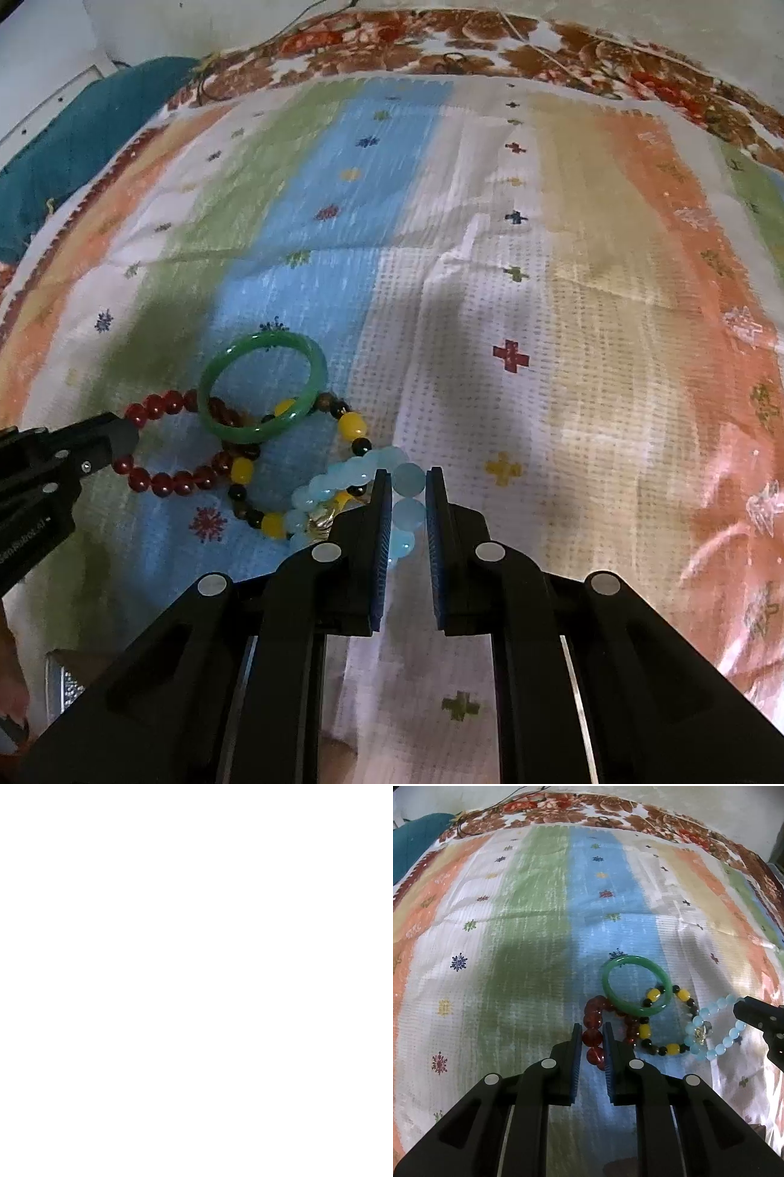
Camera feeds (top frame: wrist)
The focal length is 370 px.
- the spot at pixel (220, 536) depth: 17 cm
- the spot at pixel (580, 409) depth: 17 cm
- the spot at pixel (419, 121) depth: 31 cm
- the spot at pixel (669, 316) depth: 18 cm
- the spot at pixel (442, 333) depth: 19 cm
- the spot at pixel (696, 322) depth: 18 cm
